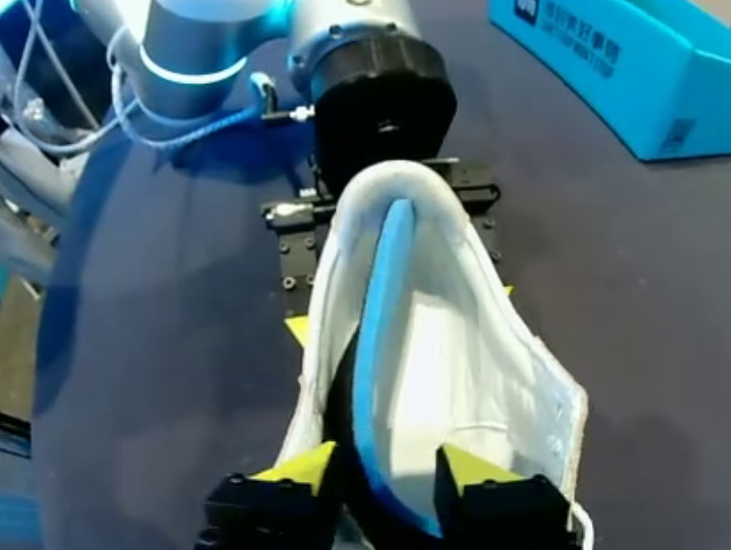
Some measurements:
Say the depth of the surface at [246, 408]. approx. 22.0 centimeters
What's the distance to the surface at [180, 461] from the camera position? approx. 20.5 centimeters
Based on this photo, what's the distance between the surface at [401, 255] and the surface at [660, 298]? approx. 22.5 centimeters
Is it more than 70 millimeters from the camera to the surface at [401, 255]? yep
